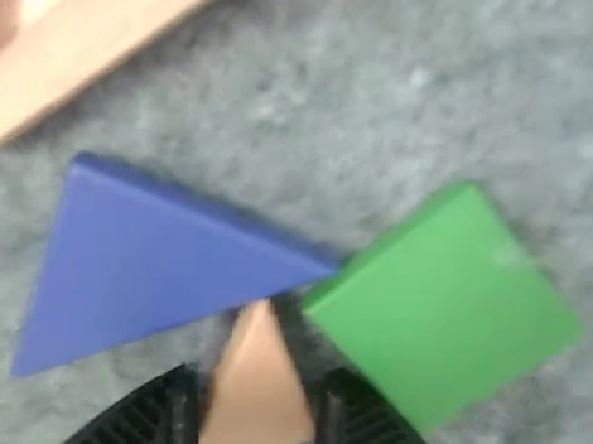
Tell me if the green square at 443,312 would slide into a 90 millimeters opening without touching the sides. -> yes
